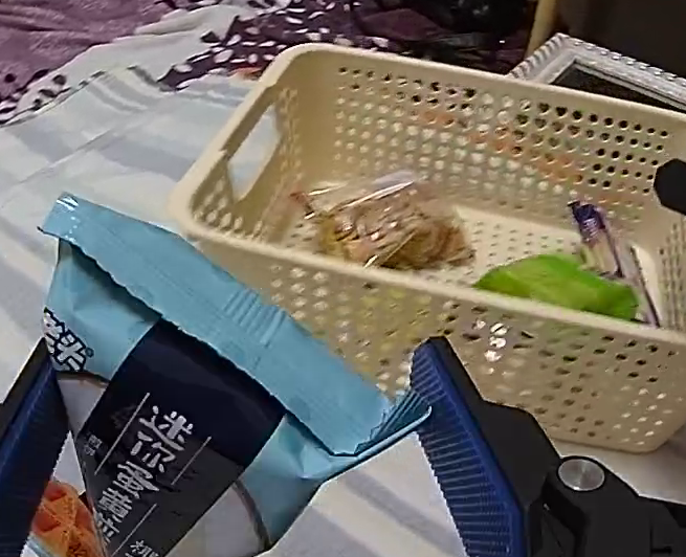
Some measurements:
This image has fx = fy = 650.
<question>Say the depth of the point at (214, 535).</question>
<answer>10.6 centimeters</answer>
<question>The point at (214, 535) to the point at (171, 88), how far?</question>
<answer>68.8 centimeters</answer>
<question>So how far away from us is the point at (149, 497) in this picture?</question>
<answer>10.3 centimeters</answer>
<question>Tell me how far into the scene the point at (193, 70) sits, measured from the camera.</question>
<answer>74.7 centimeters</answer>
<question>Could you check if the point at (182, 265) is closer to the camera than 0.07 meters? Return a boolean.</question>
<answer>False</answer>
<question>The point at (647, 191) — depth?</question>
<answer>40.0 centimeters</answer>
